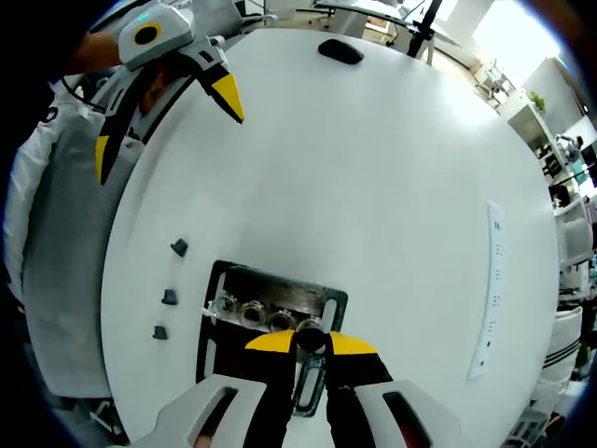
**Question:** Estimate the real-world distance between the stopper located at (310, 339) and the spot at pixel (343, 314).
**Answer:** 9.0 centimetres or so.

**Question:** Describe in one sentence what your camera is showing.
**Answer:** A white table with rounded edges holds a black rack of small clear containers, three small dark pieces, a white strip and a black computer mouse, with yellow-tipped grippers at the bottom and upper left and an office-like room behind.

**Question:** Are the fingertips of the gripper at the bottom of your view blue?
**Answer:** No, they are yellow.

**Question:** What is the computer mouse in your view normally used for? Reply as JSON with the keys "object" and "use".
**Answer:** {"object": "computer mouse", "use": "moving the pointer and clicking on a computer"}

